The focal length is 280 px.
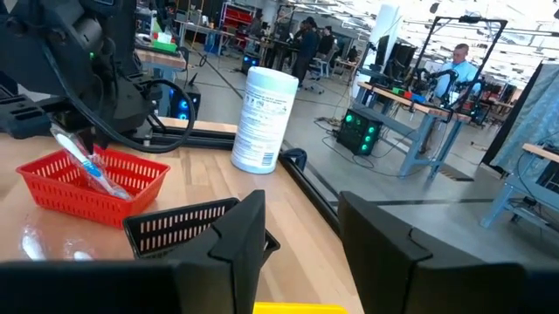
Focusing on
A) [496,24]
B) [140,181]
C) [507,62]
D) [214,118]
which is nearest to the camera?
[140,181]

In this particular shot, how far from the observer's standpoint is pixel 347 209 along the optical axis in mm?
96

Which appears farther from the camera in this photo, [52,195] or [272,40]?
[272,40]

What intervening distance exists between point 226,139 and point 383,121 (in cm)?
308.6

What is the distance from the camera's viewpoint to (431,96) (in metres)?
3.214

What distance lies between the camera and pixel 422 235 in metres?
0.070

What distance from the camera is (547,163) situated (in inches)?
91.98

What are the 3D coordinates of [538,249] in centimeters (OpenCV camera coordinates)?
(225.2, 81.1, 242.9)

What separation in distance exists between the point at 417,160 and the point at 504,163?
1.192 m

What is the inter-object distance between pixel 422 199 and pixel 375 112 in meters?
1.297

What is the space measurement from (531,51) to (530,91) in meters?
0.901

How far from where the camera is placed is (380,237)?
7.3cm

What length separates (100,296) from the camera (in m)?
0.034

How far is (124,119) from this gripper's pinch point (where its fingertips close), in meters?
0.280

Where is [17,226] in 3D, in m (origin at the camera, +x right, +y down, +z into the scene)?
(-0.316, 0.086, 0.340)

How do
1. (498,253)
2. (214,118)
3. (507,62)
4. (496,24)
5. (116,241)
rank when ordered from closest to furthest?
(116,241) → (498,253) → (214,118) → (496,24) → (507,62)

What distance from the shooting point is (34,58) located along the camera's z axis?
223mm

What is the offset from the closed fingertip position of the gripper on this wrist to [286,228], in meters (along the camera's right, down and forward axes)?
(0.003, 0.104, 0.363)

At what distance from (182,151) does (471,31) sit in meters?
4.125

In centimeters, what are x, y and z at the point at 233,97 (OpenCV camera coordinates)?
(-60.9, -79.9, 388.1)

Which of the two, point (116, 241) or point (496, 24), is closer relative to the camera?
point (116, 241)

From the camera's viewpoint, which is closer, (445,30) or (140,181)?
(140,181)

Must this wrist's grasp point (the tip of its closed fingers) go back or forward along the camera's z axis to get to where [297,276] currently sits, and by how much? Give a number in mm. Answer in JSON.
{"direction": "forward", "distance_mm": 271}

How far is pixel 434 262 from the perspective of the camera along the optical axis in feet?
0.190

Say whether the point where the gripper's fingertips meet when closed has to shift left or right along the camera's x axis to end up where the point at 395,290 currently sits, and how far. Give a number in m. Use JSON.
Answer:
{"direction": "right", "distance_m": 0.017}

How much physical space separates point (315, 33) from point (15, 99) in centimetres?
483.1

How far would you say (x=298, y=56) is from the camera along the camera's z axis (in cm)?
474.2
